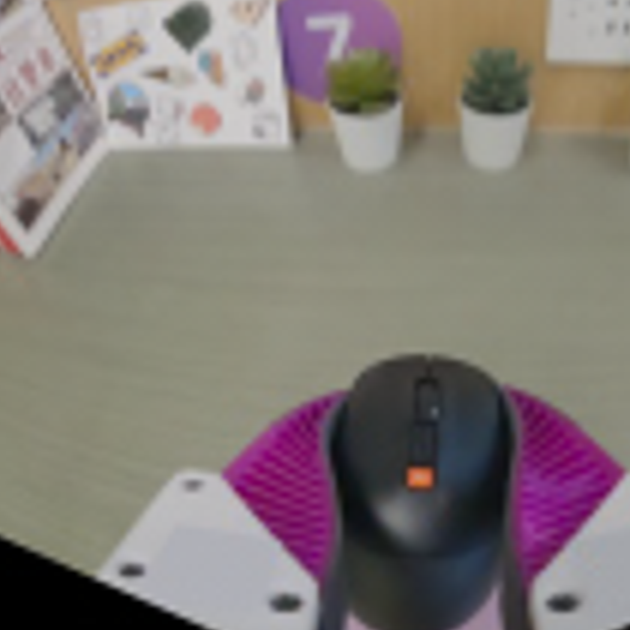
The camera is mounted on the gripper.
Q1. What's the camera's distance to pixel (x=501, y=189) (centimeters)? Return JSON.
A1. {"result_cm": 39.0}

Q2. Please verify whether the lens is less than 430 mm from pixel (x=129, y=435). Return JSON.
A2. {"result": true}

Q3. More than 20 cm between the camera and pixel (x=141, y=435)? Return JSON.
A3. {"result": true}

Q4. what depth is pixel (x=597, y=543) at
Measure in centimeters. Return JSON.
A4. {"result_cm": 7.9}

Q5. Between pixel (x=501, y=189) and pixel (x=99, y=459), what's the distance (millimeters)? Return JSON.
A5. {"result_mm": 361}

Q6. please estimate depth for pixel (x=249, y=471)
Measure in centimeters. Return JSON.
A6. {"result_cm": 11.8}

